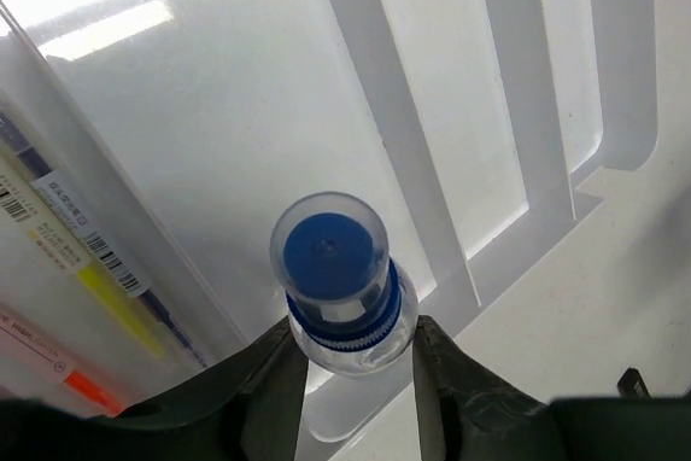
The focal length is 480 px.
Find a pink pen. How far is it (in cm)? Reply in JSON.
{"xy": [22, 339], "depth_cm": 15.7}
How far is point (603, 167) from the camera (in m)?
0.30
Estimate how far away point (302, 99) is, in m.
0.19
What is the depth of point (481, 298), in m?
0.24
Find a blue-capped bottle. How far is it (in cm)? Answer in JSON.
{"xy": [352, 302], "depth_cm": 9.7}
